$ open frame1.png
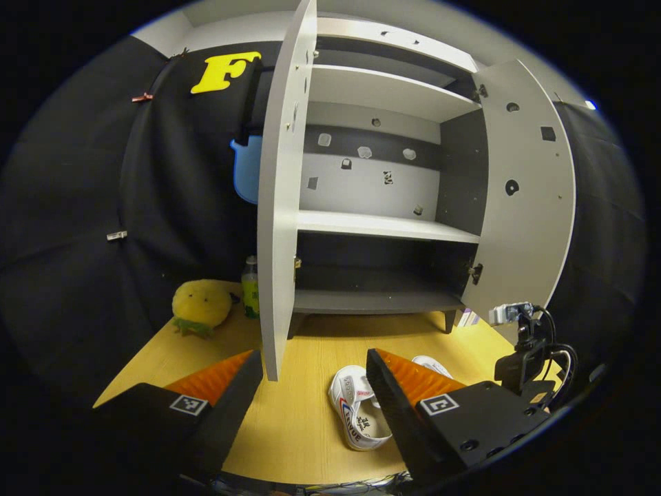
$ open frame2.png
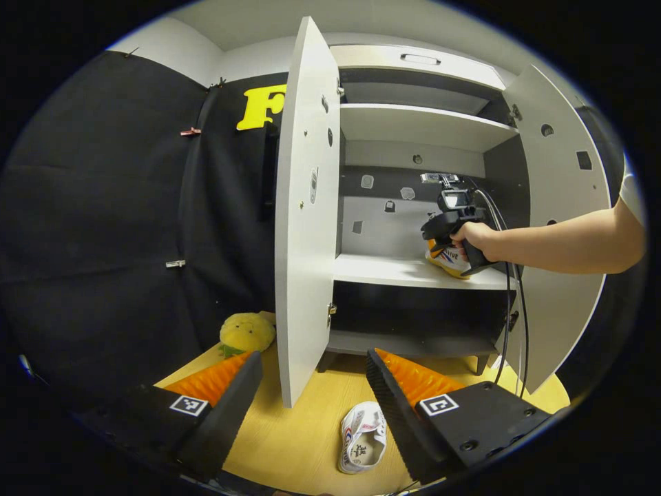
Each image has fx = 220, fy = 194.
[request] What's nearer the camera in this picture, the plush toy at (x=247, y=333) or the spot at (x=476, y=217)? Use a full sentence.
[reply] Measured from the camera, the closer of the plush toy at (x=247, y=333) and the spot at (x=476, y=217) is the spot at (x=476, y=217).
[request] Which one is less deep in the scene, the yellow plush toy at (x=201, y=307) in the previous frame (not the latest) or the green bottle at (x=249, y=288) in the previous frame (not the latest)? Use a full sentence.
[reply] Comparing how far the yellow plush toy at (x=201, y=307) in the previous frame (not the latest) and the green bottle at (x=249, y=288) in the previous frame (not the latest) are from the camera, the nearer is the yellow plush toy.
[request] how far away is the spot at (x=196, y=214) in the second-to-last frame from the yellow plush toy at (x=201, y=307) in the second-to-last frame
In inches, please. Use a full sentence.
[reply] The yellow plush toy at (x=201, y=307) in the second-to-last frame and the spot at (x=196, y=214) in the second-to-last frame sit about 17.1 in from each other.
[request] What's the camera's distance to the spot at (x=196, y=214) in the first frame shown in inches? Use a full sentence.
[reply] The distance between the camera and the spot at (x=196, y=214) in the first frame shown comes out to 28.1 in.
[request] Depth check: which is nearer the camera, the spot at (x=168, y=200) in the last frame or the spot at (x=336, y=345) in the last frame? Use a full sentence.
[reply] Of the spot at (x=168, y=200) in the last frame and the spot at (x=336, y=345) in the last frame, the shallower in depth is the spot at (x=336, y=345) in the last frame.
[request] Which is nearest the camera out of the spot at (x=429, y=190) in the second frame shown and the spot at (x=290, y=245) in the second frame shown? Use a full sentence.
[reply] Comparing the spot at (x=429, y=190) in the second frame shown and the spot at (x=290, y=245) in the second frame shown, the smaller distance from the camera belongs to the spot at (x=290, y=245) in the second frame shown.
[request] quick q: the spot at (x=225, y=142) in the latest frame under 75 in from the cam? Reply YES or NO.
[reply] YES
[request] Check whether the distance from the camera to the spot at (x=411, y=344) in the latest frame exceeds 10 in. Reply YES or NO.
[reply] YES
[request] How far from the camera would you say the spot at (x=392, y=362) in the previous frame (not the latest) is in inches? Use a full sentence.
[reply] The spot at (x=392, y=362) in the previous frame (not the latest) lies at roughly 4.8 in from the camera.
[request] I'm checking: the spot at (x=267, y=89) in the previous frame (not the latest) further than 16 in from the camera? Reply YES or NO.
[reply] YES
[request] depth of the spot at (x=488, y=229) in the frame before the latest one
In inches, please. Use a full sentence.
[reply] The depth of the spot at (x=488, y=229) in the frame before the latest one is 17.4 in.
